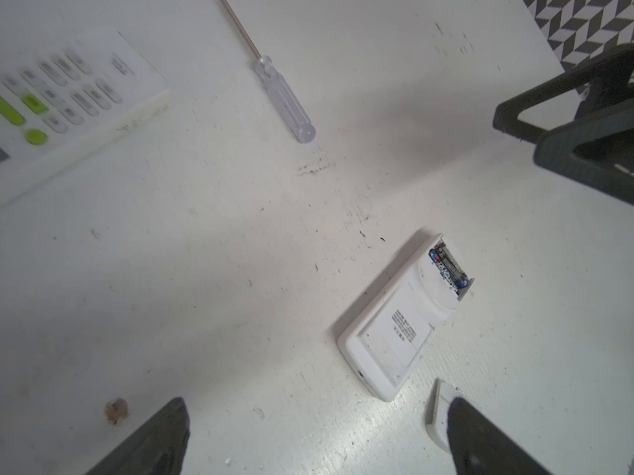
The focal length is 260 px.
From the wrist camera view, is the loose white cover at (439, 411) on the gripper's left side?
no

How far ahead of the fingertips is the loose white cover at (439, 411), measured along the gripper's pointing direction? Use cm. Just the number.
7

